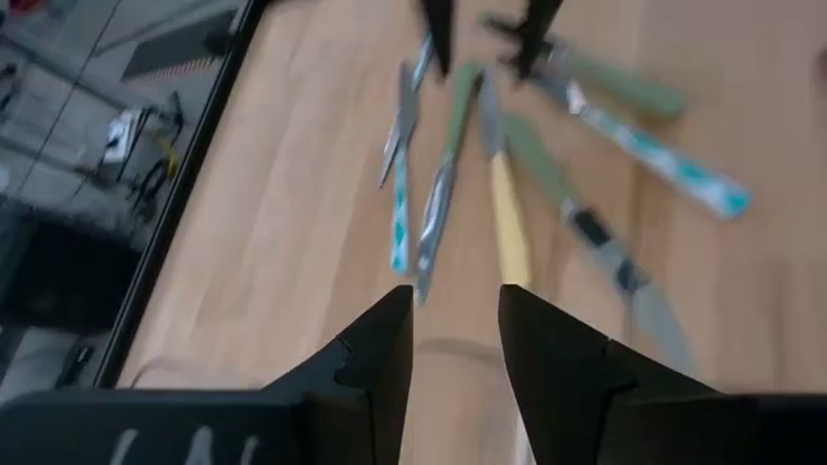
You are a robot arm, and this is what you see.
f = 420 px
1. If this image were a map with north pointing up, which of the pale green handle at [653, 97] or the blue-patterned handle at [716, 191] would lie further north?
the pale green handle
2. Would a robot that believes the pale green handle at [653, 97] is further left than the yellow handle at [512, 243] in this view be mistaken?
yes
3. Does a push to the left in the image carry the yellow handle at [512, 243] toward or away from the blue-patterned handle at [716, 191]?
away from
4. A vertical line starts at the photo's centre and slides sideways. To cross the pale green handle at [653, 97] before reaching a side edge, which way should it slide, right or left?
right
